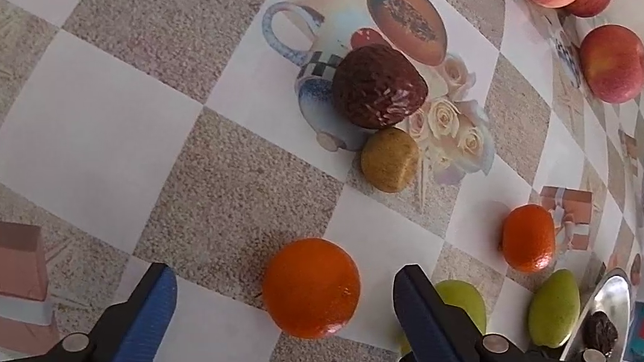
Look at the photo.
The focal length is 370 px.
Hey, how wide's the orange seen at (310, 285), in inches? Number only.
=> 1.3
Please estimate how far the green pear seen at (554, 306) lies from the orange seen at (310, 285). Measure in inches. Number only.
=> 7.1
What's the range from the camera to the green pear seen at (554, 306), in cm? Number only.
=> 17.6
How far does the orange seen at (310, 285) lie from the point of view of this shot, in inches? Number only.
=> 4.6
